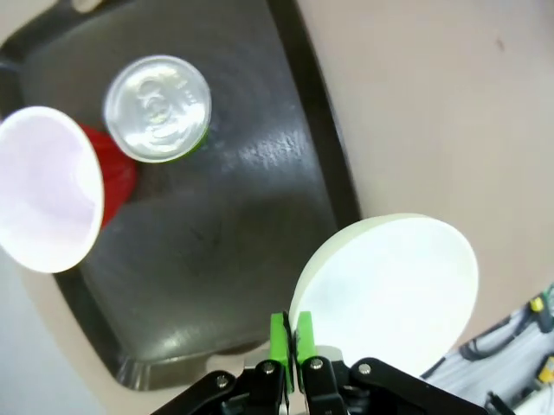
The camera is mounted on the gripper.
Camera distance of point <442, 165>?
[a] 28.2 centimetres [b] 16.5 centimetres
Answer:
a
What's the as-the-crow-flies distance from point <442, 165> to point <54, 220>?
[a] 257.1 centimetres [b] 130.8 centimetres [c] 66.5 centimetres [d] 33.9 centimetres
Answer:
d
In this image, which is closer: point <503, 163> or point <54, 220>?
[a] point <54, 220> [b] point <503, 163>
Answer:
a
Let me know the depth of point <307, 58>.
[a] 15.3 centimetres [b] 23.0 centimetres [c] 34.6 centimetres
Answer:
b
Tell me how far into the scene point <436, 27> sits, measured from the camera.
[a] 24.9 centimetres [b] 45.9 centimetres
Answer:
a
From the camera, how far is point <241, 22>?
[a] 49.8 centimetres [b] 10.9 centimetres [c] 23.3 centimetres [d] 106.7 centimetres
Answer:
c
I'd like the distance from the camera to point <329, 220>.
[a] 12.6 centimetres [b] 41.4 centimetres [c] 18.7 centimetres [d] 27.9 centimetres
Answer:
d
